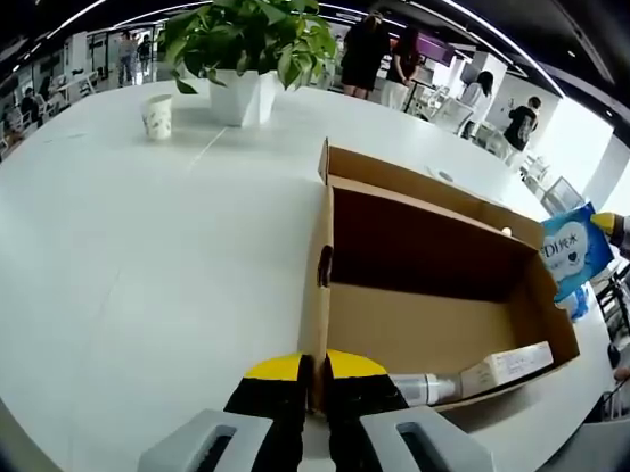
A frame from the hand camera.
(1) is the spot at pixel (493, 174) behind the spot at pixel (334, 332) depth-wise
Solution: yes
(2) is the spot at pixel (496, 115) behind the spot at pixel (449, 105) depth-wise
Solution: yes
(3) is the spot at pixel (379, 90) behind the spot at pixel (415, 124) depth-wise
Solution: yes
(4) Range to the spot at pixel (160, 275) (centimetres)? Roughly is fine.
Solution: ~20 cm
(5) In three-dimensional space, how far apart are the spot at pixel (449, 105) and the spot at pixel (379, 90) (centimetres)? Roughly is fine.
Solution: ~93 cm
